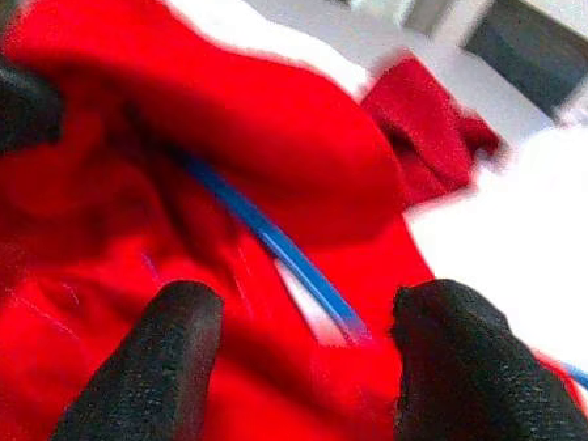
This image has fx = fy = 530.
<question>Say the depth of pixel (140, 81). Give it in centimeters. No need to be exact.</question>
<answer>15 cm</answer>
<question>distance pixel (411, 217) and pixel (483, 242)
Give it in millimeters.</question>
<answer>47 mm</answer>
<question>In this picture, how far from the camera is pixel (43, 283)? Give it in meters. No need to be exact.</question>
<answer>0.14 m</answer>
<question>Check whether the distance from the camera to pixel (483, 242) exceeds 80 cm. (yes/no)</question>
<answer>no</answer>
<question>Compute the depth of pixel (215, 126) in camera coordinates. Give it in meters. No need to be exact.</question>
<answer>0.16 m</answer>
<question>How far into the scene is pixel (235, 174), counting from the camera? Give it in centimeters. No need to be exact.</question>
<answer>18 cm</answer>
